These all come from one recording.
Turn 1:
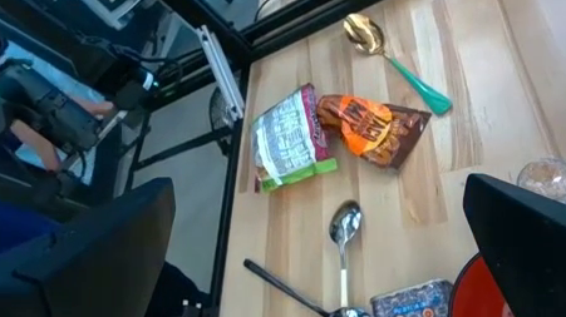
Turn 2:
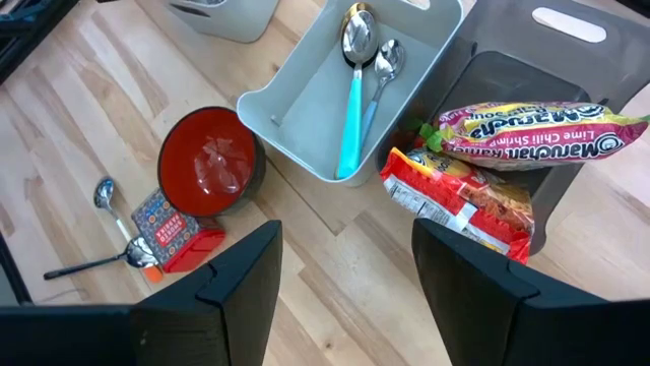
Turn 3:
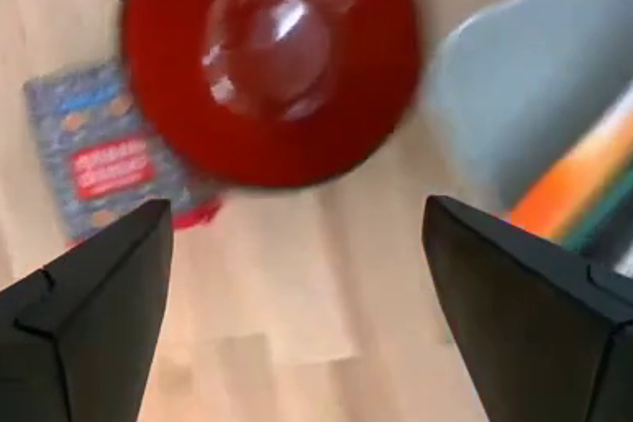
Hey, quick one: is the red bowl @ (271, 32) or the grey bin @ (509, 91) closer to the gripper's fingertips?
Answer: red bowl
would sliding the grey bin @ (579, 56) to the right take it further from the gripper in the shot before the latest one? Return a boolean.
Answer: true
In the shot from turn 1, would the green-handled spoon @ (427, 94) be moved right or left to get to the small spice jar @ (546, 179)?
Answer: right
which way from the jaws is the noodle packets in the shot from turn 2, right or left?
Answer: right
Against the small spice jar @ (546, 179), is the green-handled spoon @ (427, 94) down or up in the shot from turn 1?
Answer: up
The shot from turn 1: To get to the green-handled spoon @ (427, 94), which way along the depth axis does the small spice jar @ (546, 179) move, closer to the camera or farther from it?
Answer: farther
